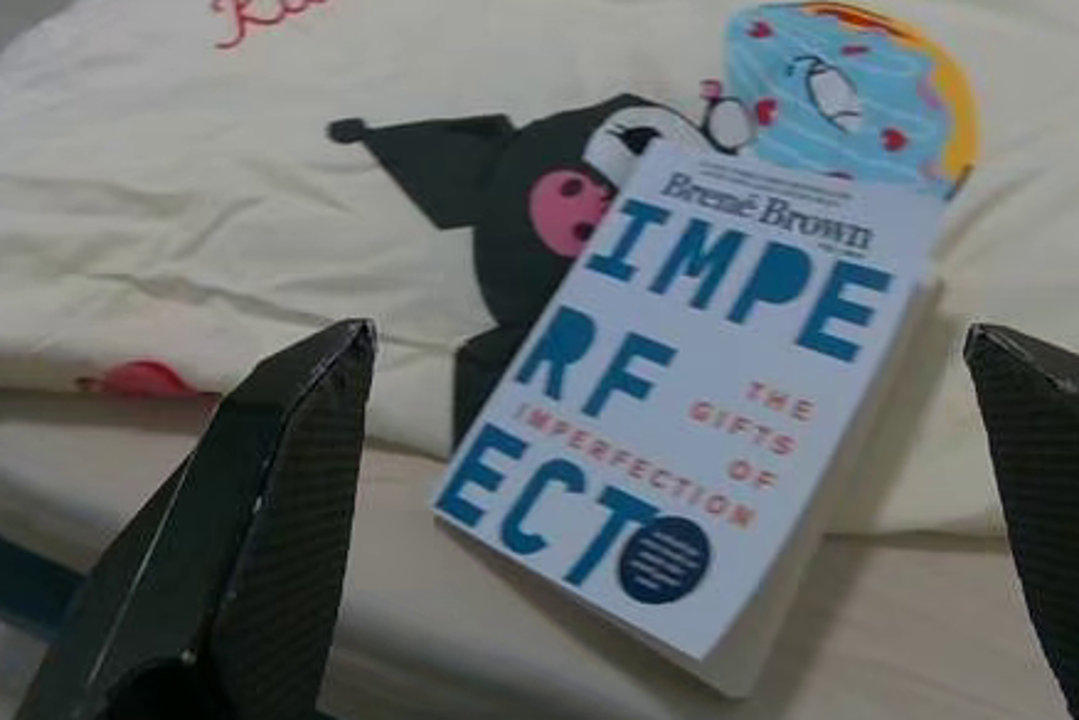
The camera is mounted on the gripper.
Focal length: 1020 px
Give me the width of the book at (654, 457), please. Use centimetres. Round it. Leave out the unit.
14
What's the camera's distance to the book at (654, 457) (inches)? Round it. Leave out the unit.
15
